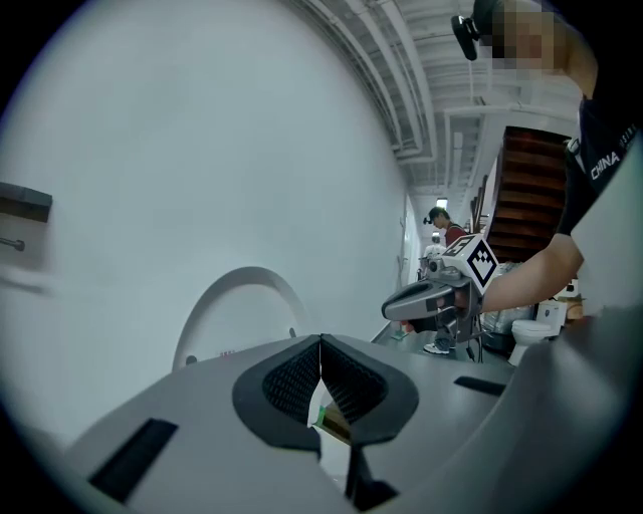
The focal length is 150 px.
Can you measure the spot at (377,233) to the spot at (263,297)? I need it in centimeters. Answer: approx. 107.7 centimeters
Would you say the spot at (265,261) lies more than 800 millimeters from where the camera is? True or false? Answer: false
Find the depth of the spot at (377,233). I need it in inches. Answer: approx. 47.1 inches
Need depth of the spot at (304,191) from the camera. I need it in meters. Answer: approx. 0.539 meters
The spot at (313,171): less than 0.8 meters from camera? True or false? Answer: true
